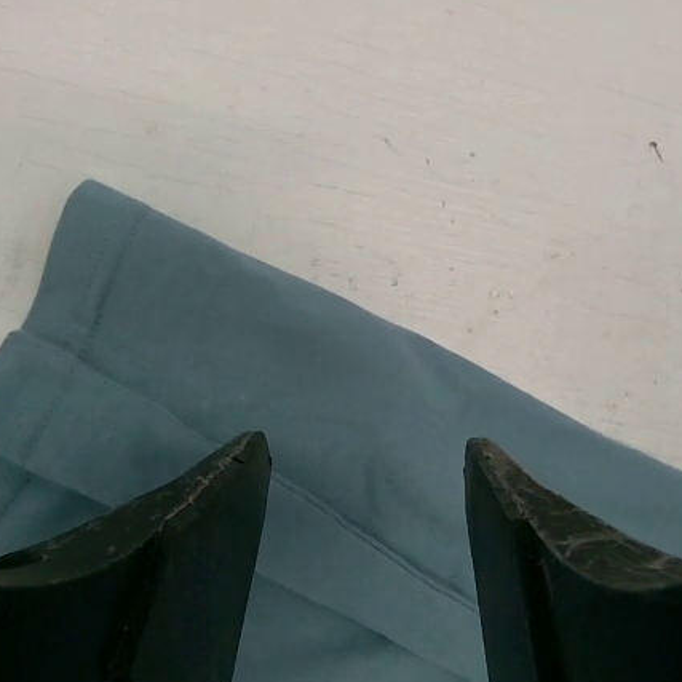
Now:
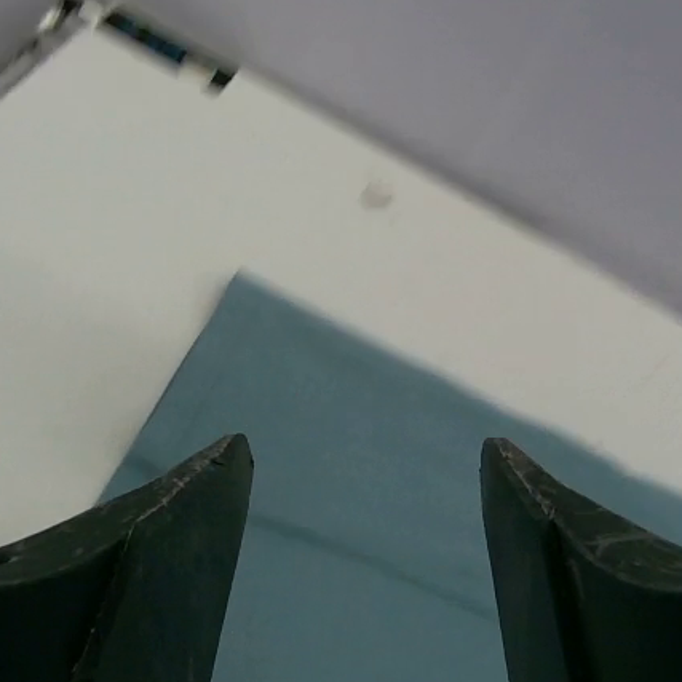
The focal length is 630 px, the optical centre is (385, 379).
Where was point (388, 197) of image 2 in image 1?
out of view
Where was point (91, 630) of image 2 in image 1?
on the gripper
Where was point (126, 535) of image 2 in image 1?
on the gripper
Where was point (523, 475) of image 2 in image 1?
on the gripper
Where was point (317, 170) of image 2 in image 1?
out of view
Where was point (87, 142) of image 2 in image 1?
out of view
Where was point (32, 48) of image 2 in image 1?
out of view
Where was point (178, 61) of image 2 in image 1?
out of view
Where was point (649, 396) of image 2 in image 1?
out of view
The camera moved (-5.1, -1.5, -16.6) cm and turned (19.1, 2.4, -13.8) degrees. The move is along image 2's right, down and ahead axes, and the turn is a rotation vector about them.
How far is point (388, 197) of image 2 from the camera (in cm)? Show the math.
Same point in image 1: out of view, so can't triangulate
Depth ≈ 49.6 cm
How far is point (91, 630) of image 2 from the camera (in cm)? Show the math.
Same point in image 1: it moves with the camera, so can't triangulate
Depth ≈ 7.2 cm
